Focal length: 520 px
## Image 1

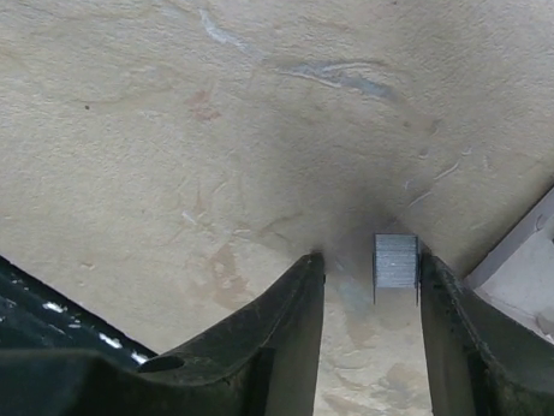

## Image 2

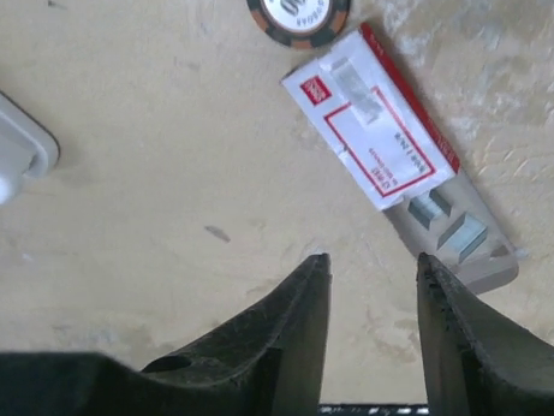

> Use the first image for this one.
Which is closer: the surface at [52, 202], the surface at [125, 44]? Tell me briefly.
The surface at [125, 44] is closer.
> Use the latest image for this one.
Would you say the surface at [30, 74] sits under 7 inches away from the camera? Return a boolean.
false
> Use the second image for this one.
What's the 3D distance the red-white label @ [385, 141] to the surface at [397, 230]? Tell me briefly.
Best guess: 2.0 inches.
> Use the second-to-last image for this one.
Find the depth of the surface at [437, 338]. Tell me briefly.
It's roughly 4.0 inches from the lens.
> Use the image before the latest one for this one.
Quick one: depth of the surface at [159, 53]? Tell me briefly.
Estimated at 4.9 inches.
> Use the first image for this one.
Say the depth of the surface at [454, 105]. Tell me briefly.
Roughly 4.6 inches.
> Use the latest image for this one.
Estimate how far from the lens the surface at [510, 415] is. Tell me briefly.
Around 2.1 inches.
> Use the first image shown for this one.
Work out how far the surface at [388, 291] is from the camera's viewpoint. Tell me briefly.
Estimated at 6.1 inches.
